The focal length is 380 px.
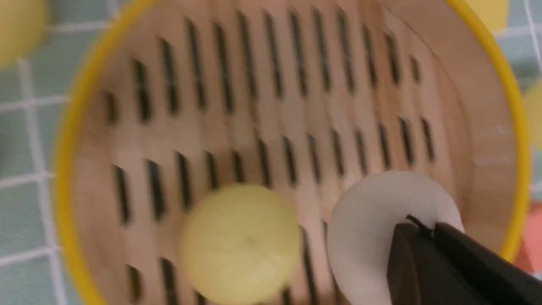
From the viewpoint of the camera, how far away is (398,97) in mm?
227

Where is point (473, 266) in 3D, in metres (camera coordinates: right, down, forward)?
(0.047, 0.026, 0.091)

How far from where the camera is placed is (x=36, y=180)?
0.198 m

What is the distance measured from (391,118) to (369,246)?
126 millimetres

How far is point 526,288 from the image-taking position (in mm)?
77

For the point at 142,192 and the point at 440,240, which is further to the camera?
the point at 142,192

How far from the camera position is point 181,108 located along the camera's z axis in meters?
0.201

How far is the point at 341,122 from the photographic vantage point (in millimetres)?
218

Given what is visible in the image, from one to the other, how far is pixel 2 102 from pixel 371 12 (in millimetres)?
209

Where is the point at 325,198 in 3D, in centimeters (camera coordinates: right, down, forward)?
(2.9, 2.2, 21.0)

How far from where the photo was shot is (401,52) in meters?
0.230

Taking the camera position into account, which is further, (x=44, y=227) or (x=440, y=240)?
(x=44, y=227)

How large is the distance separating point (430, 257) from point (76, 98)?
0.160 meters

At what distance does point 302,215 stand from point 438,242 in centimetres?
10.9

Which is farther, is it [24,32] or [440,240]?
[24,32]

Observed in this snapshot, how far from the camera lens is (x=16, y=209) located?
194mm

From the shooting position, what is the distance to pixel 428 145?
0.755ft
